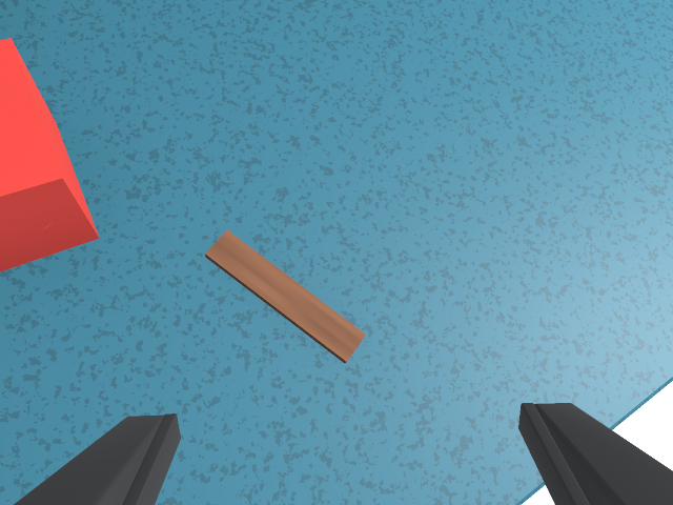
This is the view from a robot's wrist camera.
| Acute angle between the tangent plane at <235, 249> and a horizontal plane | 0 deg |
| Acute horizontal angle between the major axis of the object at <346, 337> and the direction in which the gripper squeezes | 37 deg |
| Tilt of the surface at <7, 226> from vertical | 0 deg |
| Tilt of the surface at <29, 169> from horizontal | 0 deg |
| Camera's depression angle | 67 deg |
